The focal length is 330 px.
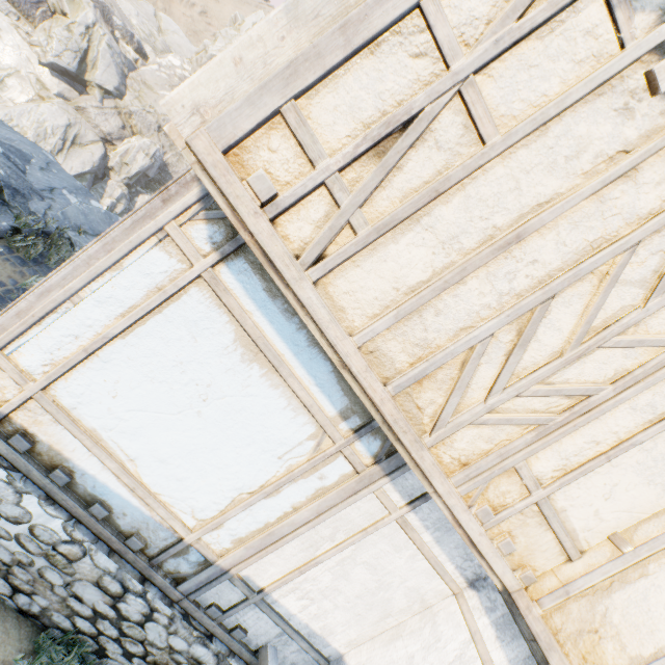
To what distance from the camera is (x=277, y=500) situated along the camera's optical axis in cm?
328

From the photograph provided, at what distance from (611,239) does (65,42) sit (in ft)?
109

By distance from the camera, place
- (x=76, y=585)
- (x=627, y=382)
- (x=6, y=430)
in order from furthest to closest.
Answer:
(x=76, y=585)
(x=6, y=430)
(x=627, y=382)

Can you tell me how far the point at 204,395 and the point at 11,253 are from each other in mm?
5369

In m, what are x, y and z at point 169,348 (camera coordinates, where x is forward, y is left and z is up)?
(2.79, 1.36, -0.14)

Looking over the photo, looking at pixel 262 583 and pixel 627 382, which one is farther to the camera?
pixel 262 583

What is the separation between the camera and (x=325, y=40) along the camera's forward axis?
175 centimetres

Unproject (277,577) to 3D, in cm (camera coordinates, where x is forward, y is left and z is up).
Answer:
(354, 58, -261)

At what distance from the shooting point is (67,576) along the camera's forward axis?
10.2 ft

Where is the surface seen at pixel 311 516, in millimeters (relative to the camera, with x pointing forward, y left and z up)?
(3311, 212, -1836)

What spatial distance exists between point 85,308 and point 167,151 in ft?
101

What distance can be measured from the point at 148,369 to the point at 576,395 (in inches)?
133

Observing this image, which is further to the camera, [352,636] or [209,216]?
[352,636]

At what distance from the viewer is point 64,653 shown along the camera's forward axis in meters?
3.09

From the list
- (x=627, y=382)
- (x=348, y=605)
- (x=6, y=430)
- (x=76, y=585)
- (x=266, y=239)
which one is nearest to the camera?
(x=266, y=239)

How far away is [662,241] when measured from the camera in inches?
86.8

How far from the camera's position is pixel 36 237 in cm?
631

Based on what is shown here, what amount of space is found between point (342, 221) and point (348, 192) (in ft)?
0.55

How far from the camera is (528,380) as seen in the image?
7.82ft

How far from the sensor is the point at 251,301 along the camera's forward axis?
2.73 meters

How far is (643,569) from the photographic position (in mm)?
2607

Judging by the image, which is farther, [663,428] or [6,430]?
[6,430]

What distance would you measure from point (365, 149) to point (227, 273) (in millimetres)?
1400
